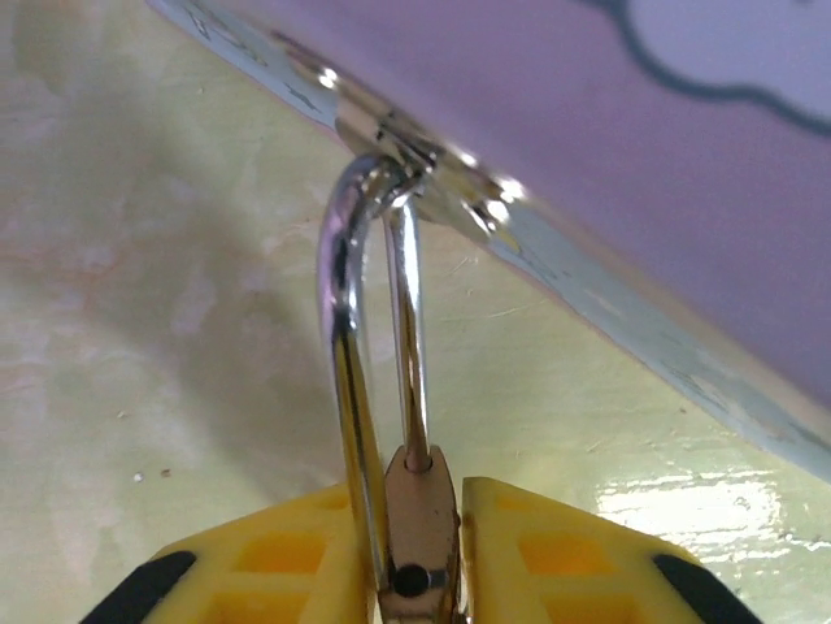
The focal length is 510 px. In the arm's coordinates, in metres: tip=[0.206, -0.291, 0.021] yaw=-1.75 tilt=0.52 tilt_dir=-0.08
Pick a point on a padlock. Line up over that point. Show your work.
Padlock: at (417, 536)
Spot straight below the gripper: (421, 471)
Offset right in the picture ≈ 0.002 m
Offset up in the picture ≈ -0.003 m
Picture right, in the arm's axes = (cos(yaw), sin(yaw)) = (cos(-1.75), sin(-1.75)) = (-0.178, -0.984)
Picture up, in the arm's axes = (-sin(yaw), cos(yaw)) = (0.984, -0.178)
Move = offset right × picture right + offset up × picture up = 0.002 × (-0.178, -0.984) + (-0.003) × (0.984, -0.178) = (-0.003, -0.001) m
New position = tip + move = (0.206, -0.291) + (-0.003, -0.001) = (0.203, -0.292) m
Distance to move = √((-0.003)² + (-0.001)²) = 0.003 m
Lined up already (within 0.02 m)? 0.003 < 0.02, so yes
